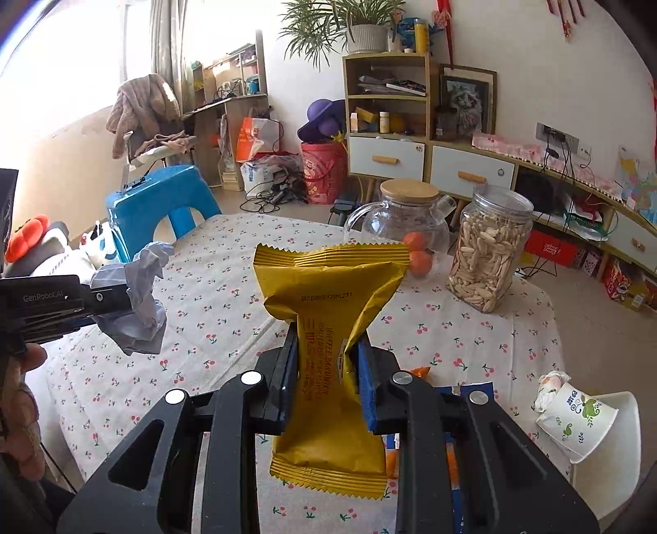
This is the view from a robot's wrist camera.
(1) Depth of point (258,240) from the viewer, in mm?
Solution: about 475mm
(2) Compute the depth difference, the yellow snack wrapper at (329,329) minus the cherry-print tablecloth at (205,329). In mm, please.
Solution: about -200mm
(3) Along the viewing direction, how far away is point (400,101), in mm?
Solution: about 1048mm
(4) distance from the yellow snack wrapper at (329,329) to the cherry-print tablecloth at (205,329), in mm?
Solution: about 265mm
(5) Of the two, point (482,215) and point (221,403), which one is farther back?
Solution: point (482,215)
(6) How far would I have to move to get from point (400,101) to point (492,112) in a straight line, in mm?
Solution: about 481mm
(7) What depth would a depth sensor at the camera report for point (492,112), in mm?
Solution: about 857mm
